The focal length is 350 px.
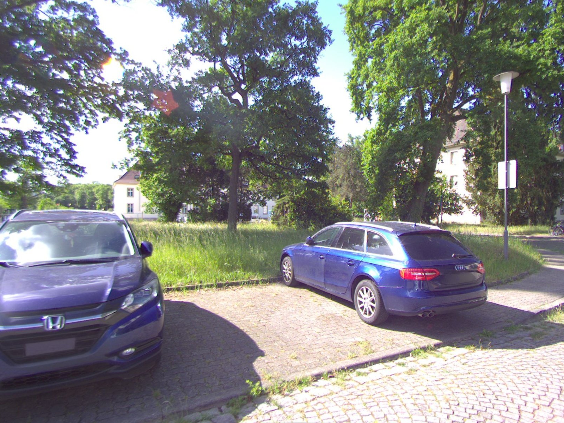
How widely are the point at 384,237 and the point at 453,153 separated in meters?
53.2

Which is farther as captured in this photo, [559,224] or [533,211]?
[533,211]

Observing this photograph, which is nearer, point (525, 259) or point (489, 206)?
point (525, 259)

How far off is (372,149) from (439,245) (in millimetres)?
23575

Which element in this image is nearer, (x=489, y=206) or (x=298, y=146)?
(x=298, y=146)

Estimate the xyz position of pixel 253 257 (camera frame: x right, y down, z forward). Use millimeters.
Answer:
(-702, 1095, 8691)

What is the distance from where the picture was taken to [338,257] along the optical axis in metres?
5.60

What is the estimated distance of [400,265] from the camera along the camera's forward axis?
4528 mm

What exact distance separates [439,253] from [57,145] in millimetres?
27884

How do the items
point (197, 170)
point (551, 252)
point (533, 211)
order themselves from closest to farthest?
point (551, 252) < point (533, 211) < point (197, 170)

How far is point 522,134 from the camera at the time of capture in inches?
655

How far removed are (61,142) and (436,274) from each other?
1042 inches

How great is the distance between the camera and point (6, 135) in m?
24.3

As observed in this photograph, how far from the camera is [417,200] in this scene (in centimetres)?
2358

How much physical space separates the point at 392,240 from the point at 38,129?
2772 centimetres

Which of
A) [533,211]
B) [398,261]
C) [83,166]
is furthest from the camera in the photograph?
[533,211]

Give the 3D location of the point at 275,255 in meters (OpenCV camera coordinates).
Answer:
(-0.17, 1.20, 9.95)

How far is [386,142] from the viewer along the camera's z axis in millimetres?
20994

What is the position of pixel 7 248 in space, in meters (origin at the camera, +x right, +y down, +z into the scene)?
(-3.61, 0.47, 4.78)

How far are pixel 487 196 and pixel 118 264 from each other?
130 ft

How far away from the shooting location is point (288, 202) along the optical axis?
30282 millimetres

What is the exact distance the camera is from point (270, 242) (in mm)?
11624

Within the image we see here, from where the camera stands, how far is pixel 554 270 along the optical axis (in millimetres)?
8762
